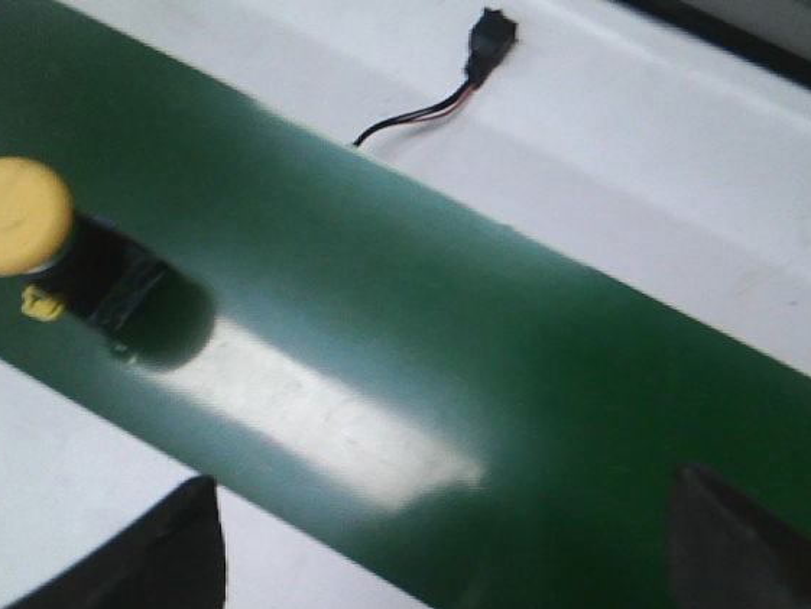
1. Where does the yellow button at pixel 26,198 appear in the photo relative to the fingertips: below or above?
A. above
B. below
A.
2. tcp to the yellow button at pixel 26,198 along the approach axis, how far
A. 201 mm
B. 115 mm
B.
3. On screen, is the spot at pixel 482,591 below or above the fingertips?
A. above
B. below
B.
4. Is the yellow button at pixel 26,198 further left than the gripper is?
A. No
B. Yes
B.
